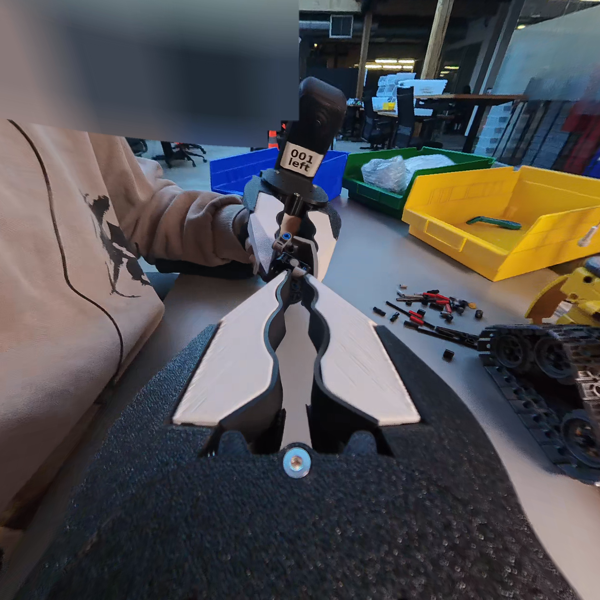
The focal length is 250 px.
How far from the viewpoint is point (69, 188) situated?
20.4 cm

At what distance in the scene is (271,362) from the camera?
0.079 meters

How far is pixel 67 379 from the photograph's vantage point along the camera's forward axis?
0.544 ft

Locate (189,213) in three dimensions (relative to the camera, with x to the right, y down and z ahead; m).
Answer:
(-0.147, -0.115, 0.335)

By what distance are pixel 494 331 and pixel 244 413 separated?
0.907ft

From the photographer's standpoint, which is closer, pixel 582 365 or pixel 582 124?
pixel 582 365

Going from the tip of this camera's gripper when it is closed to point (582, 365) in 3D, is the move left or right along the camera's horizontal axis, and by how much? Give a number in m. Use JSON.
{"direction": "right", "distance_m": 0.187}

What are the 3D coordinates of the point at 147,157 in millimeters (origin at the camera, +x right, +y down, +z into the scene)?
(-2388, -2241, 3954)

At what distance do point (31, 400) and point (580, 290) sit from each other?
0.374m

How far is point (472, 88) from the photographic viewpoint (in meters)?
4.984

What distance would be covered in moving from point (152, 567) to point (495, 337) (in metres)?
0.302

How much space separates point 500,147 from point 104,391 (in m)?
6.518

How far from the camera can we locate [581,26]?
3.323m

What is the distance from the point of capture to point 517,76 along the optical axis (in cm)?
415.8

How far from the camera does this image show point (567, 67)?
350.7 cm

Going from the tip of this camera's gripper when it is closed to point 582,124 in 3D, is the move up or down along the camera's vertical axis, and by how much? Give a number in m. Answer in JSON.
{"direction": "up", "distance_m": 2.395}

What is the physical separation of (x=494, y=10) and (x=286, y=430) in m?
7.677

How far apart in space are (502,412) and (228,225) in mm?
341

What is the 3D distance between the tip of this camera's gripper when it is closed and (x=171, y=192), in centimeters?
30.6

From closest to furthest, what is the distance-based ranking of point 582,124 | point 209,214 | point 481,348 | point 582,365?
point 582,365, point 481,348, point 209,214, point 582,124

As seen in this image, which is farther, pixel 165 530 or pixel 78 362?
pixel 78 362

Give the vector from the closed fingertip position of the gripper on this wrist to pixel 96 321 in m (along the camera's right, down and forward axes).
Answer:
(-0.160, 0.031, 0.046)

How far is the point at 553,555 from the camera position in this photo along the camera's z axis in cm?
14.6

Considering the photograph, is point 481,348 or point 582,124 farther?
point 582,124

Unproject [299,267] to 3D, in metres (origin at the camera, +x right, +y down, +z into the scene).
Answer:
(0.000, -0.020, 0.154)

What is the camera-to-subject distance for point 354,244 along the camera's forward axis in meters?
0.465

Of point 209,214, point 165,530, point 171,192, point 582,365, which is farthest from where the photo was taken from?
point 171,192
